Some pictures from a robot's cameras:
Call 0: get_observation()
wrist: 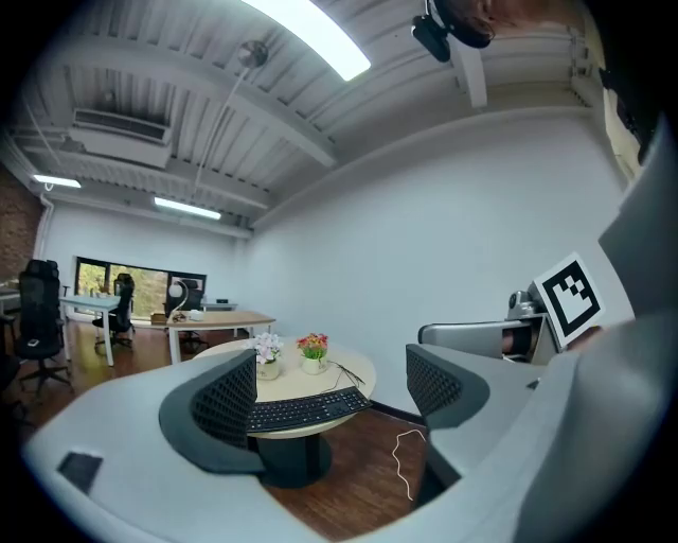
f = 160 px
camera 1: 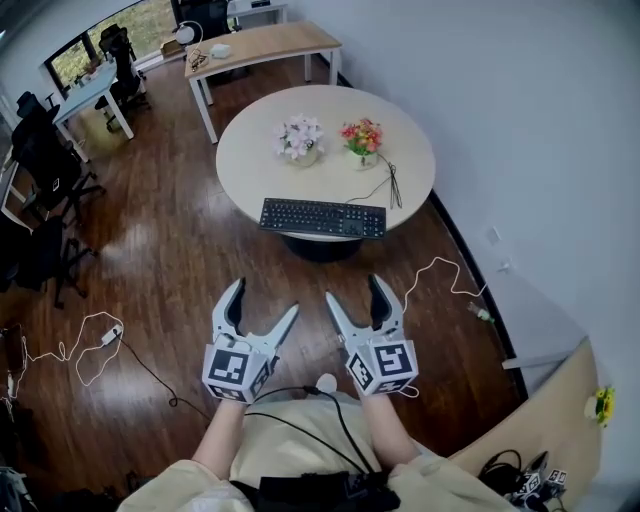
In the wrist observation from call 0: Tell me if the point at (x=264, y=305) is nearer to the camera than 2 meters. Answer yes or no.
no
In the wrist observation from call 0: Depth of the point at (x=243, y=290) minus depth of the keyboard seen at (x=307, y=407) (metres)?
Seen from the camera, the point at (x=243, y=290) lies further off than the keyboard seen at (x=307, y=407) by about 3.51 meters.
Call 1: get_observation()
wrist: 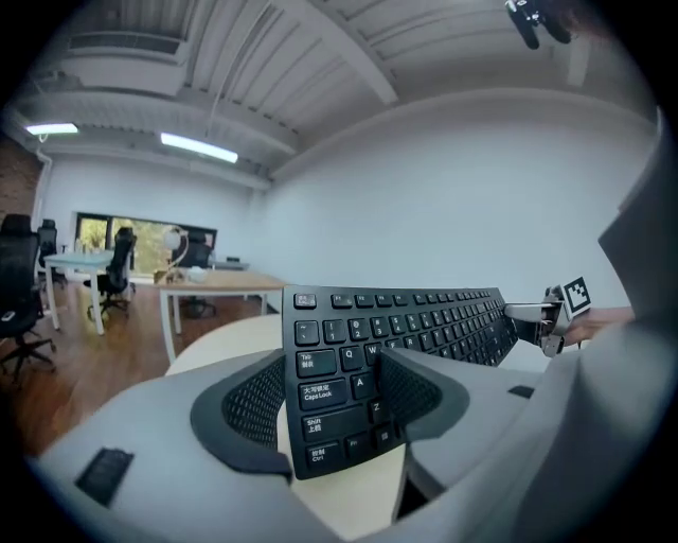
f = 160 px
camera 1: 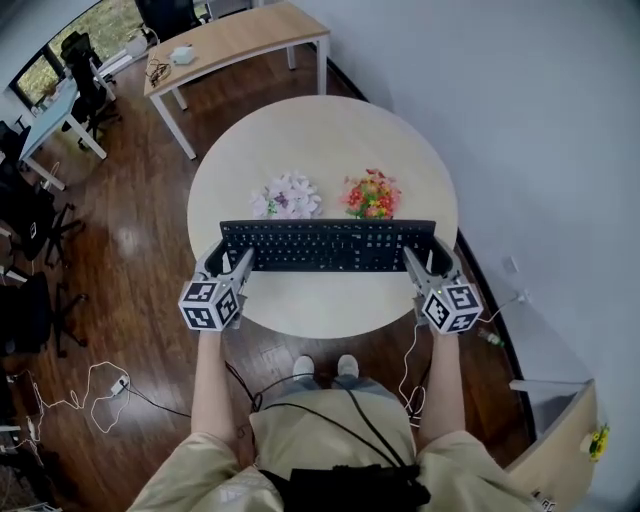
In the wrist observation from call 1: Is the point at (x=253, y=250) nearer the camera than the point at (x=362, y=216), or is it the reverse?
Looking at the point at (x=253, y=250) and the point at (x=362, y=216), the camera sits closer to the point at (x=362, y=216).
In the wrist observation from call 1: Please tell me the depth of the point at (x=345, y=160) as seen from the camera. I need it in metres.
The depth at the point at (x=345, y=160) is 1.77 meters.
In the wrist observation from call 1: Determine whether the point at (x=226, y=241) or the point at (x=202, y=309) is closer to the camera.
Of the point at (x=226, y=241) and the point at (x=202, y=309), nearest the camera position is the point at (x=202, y=309).
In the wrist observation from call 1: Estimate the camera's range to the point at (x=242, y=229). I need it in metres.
The point at (x=242, y=229) appears at a camera distance of 4.01 meters.
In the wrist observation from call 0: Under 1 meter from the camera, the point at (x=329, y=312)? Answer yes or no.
no
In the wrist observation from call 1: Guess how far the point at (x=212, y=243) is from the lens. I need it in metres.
The point at (x=212, y=243) lies at roughly 3.56 meters from the camera.
